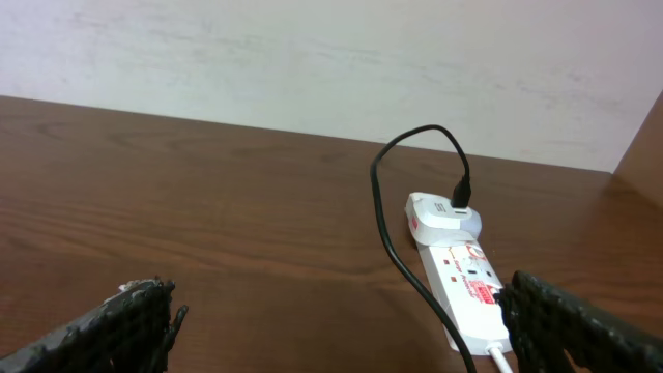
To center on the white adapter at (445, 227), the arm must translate right.
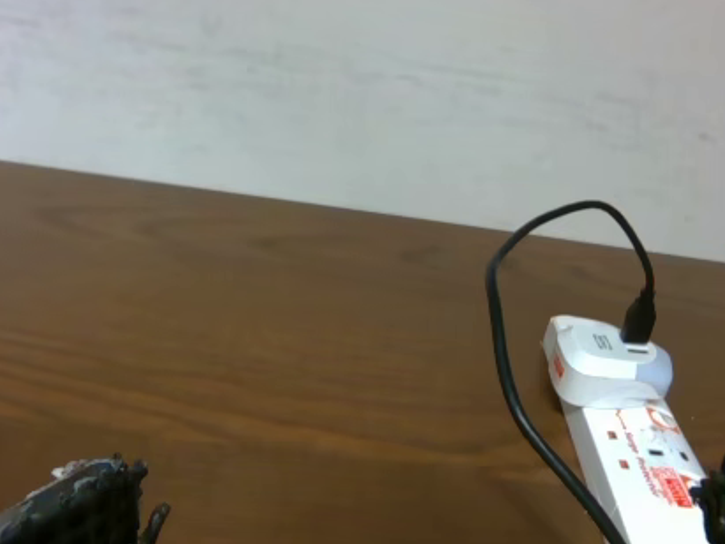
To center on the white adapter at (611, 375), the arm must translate right.
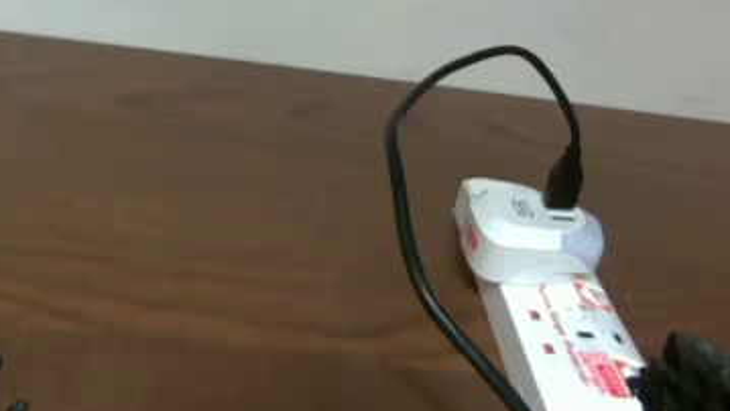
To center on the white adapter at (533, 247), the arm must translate right.
